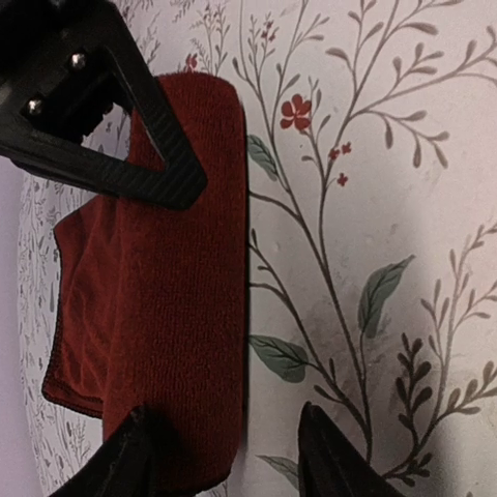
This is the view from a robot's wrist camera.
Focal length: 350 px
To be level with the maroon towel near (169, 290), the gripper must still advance 3 centimeters.
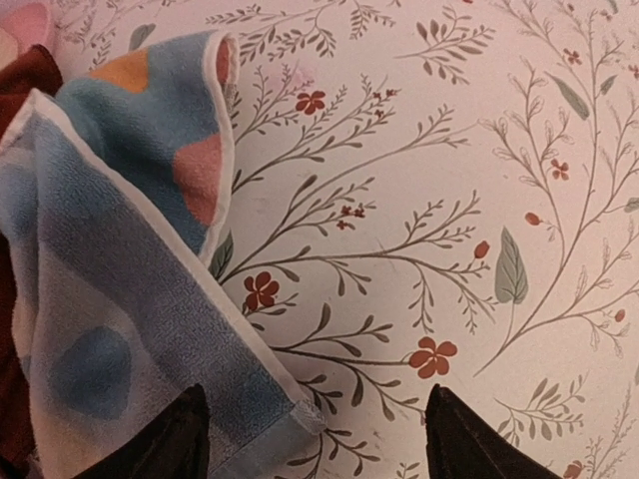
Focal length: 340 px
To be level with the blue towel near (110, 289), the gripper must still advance 3 centimeters.
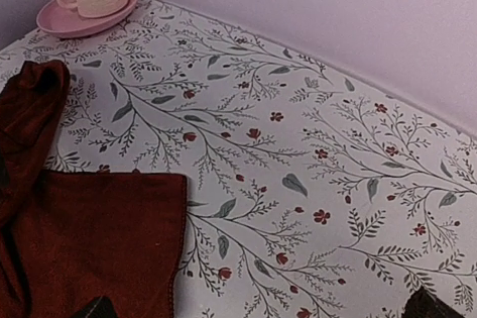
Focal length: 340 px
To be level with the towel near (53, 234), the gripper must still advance 16 centimeters.
